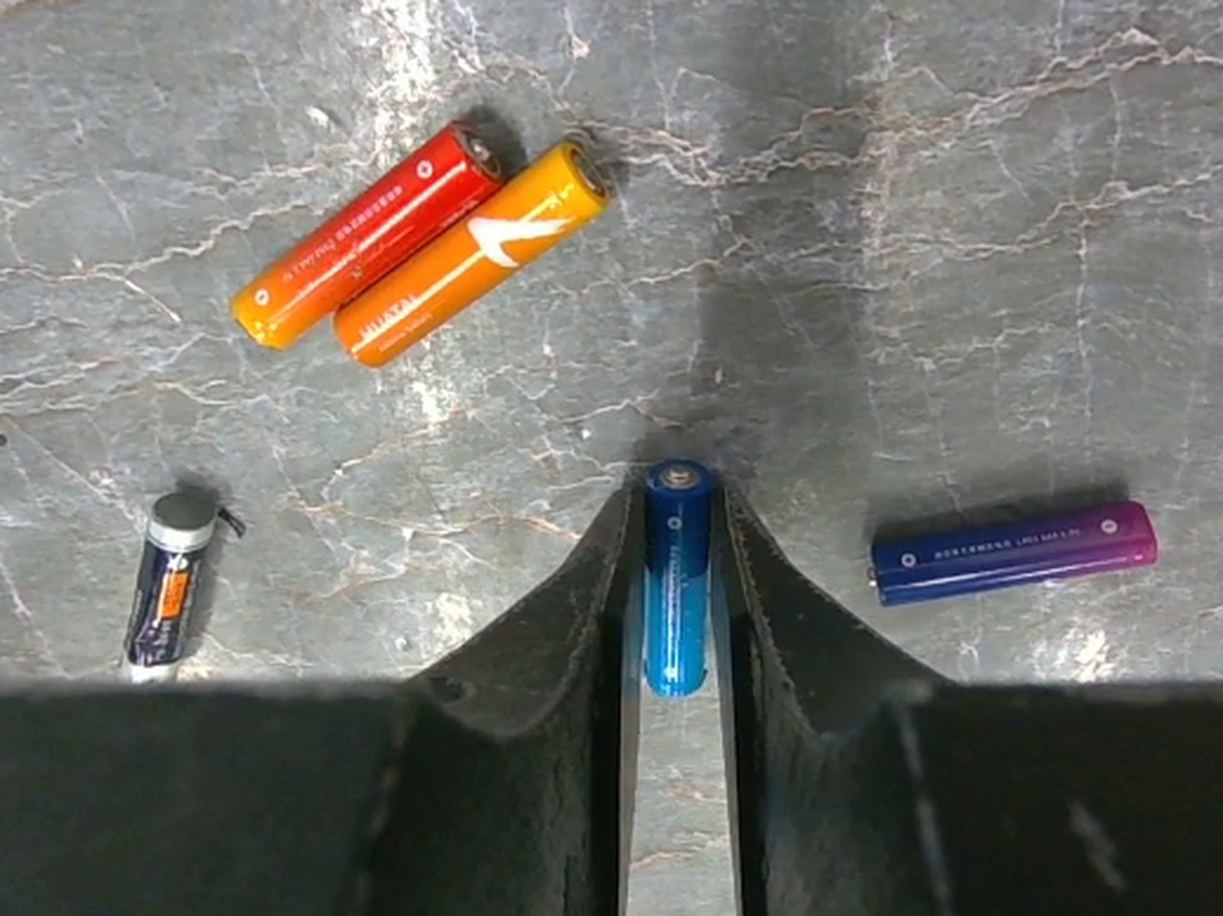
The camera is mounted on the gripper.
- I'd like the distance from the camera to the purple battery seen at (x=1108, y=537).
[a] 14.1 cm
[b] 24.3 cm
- a
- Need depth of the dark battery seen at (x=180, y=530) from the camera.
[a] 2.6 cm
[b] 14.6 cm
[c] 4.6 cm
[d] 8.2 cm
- b
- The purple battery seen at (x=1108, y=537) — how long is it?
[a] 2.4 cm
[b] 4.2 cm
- b
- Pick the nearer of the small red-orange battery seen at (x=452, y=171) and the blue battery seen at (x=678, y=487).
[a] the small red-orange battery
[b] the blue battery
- a
